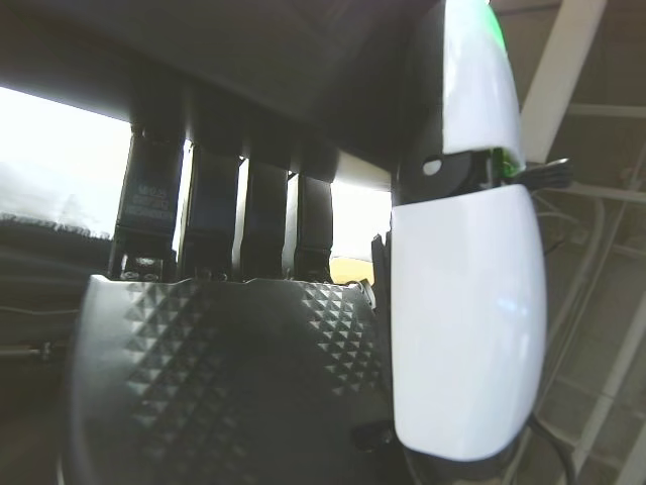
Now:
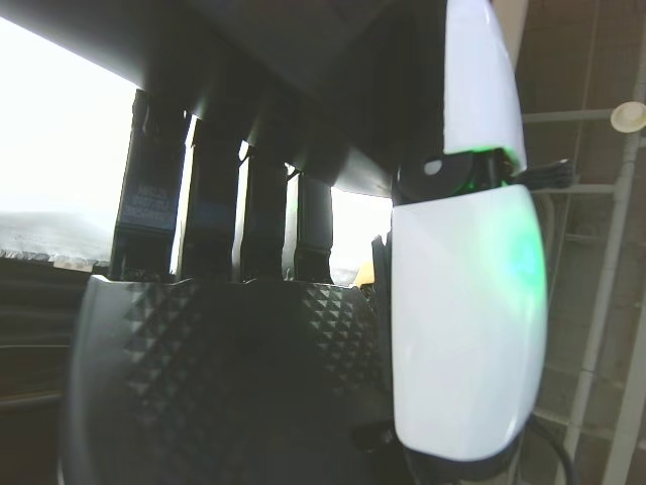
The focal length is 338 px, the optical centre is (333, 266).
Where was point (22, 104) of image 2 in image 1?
out of view
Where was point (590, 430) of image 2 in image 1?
[600, 456]
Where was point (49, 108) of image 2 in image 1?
out of view
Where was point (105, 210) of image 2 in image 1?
[26, 156]
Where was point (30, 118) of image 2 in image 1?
out of view
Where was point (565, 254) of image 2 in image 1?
[608, 266]
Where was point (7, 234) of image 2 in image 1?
out of view
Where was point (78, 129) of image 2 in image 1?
out of view
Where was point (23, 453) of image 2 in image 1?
out of view
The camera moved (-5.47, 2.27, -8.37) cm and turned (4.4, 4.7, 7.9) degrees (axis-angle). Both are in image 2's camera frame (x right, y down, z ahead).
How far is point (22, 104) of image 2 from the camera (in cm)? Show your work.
In image 1: out of view, so can't triangulate
Depth by eye ≈ 25.5 cm
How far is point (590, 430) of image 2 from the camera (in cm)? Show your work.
In image 1: (600, 456)
Lens distortion: too large to triangulate
Depth by eye ≈ 204.5 cm
